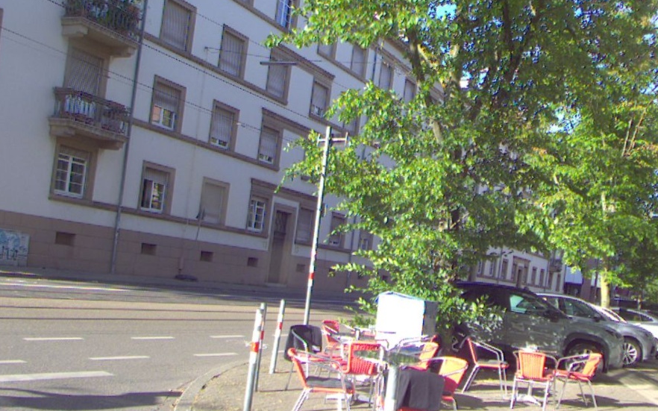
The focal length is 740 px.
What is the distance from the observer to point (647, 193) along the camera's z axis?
27725 millimetres

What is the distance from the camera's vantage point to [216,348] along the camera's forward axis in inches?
485

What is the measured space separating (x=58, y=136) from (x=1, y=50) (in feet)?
9.69

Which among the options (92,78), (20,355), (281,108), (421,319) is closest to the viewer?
(20,355)

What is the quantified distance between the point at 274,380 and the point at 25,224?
59.0ft

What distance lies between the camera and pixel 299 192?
3808cm

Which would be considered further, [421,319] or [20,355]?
[421,319]

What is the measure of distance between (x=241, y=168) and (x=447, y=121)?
2376 centimetres

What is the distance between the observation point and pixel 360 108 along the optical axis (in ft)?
40.9

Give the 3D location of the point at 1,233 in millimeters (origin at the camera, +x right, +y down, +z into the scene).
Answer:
(-10100, 879, 23355)

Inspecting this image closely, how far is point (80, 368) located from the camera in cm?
872

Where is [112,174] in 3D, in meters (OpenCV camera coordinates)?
(-7.87, -1.06, 27.42)

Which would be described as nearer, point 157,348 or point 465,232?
point 157,348

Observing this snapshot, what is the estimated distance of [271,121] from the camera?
35.5 meters

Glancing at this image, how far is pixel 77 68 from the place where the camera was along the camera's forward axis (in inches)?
1031

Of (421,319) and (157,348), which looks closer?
(421,319)

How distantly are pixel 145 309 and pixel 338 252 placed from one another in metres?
25.5

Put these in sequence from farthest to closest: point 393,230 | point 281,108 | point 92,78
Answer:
1. point 281,108
2. point 92,78
3. point 393,230

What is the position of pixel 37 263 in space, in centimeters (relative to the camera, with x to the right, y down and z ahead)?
(-965, 190, 2486)

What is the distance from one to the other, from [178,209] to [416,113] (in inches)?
824

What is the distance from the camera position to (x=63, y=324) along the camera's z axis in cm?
1233

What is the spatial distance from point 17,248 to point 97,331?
1323 centimetres

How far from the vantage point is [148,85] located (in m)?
28.7
